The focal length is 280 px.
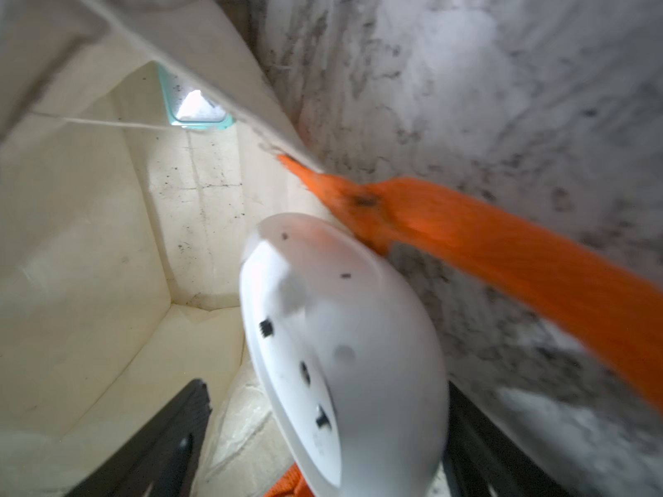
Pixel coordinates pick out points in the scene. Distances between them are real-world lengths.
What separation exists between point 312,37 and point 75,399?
342 millimetres

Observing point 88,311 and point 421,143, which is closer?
point 421,143

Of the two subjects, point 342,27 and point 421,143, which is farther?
point 342,27

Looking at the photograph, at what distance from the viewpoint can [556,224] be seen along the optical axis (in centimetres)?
7.0

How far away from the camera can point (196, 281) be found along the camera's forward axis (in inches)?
14.93

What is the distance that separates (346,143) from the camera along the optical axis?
147 millimetres

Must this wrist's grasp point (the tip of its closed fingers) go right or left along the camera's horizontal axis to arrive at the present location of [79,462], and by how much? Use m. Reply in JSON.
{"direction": "left", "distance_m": 0.193}

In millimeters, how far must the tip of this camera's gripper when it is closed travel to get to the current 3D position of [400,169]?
87

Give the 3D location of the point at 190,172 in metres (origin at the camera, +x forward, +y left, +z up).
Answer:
(0.313, 0.162, 0.081)

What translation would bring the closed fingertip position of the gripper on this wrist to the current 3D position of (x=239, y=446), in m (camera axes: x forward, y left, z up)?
(0.080, 0.056, -0.068)

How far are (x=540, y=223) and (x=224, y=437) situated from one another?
0.206 m

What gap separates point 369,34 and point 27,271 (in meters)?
0.297

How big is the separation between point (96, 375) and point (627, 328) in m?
0.379

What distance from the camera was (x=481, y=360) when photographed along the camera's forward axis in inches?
3.85

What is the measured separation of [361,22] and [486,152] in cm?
8.1

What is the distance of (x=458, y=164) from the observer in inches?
3.57

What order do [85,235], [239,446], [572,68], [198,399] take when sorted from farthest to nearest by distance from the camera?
[85,235]
[239,446]
[198,399]
[572,68]

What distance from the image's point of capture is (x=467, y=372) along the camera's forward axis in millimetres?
105

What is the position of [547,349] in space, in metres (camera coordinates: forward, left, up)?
(0.078, -0.058, -0.026)

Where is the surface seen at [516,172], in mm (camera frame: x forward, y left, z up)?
(75, -49, 19)

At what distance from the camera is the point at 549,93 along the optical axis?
0.065 metres

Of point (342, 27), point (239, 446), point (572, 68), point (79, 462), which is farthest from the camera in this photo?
point (79, 462)

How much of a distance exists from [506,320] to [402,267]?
0.044 metres

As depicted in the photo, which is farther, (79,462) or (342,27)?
(79,462)

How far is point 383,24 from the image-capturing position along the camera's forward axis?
10.7 centimetres

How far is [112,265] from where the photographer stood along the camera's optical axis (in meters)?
0.291

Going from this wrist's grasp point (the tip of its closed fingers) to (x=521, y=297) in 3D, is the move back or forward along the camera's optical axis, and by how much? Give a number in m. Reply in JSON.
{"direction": "back", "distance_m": 0.022}
